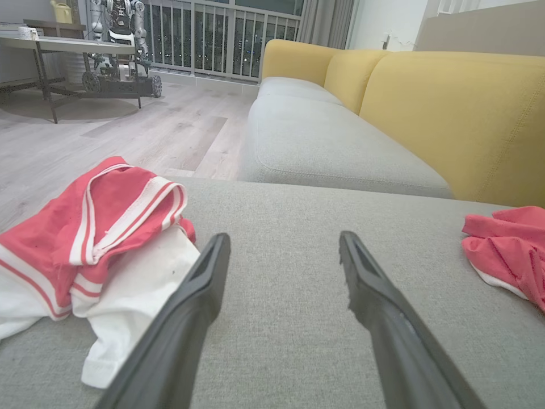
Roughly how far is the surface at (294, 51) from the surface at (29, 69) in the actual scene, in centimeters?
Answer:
About 218.8 cm apart.
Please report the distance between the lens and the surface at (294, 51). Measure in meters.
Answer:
The camera is 2.704 m from the surface at (294, 51).
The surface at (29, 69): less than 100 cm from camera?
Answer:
no
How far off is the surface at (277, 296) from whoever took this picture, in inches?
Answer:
10.1 in or so.
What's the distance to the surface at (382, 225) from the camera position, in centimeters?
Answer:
Maybe 38.6 cm.
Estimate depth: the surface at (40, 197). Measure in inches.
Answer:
Estimated at 41.1 in.
